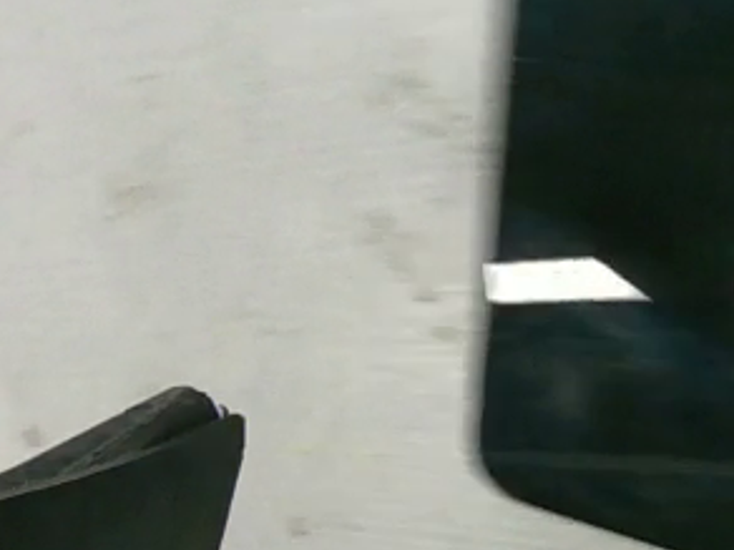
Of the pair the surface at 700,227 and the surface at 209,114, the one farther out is the surface at 209,114.
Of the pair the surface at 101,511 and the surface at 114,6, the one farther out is the surface at 114,6.
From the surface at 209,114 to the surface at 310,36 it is 3 cm.
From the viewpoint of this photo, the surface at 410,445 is 23 cm away.
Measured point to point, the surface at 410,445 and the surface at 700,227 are 8 cm apart.
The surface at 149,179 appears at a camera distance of 24 cm.
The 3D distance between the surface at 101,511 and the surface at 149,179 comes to 14 cm.
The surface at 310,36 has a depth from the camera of 21 cm.
